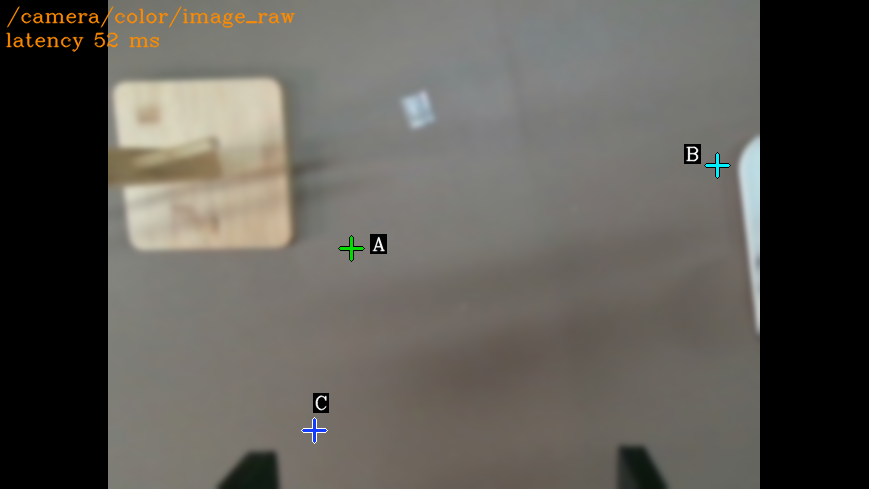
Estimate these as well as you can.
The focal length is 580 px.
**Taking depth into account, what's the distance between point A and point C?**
About 7.7 in

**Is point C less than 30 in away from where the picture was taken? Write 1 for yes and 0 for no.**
1

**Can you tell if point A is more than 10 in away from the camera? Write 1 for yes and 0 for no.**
1

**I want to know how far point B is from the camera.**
About 20.3 in

